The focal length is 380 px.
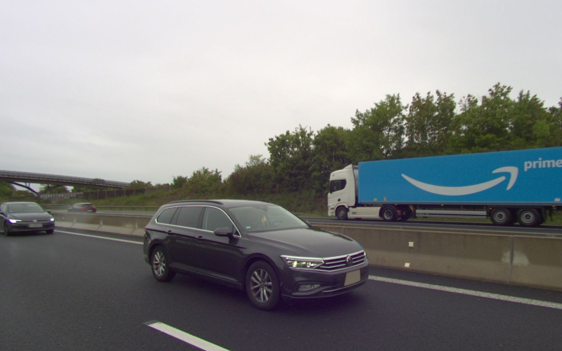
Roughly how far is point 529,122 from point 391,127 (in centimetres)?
1120

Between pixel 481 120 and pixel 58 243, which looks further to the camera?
pixel 481 120

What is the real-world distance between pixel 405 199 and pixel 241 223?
60.2 feet

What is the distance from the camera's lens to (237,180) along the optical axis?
50.1 meters

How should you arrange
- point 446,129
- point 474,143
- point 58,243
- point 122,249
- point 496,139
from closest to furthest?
point 122,249 < point 58,243 < point 496,139 < point 474,143 < point 446,129

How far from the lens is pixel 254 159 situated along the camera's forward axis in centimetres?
5421

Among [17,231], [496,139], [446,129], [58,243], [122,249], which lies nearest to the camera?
[122,249]

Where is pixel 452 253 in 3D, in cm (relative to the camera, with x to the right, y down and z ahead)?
(321, 143, 687)

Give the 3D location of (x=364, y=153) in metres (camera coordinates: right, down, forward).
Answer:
(8.96, -2.27, 39.92)

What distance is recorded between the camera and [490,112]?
3024cm

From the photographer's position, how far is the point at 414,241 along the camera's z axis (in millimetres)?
7385

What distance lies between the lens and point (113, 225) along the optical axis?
57.2ft

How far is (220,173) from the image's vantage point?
200ft

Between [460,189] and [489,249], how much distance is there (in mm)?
16405

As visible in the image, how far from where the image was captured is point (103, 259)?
978 centimetres

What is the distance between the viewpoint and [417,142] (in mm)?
36211

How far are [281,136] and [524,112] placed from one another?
26034mm

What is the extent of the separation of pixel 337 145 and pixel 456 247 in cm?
3524

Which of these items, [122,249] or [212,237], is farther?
[122,249]

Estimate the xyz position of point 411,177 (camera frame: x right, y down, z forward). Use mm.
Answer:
(8310, 117, 23483)

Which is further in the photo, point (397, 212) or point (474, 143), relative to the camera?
point (474, 143)

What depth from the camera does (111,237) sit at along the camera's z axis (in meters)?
16.2

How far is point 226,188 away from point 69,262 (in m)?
44.7
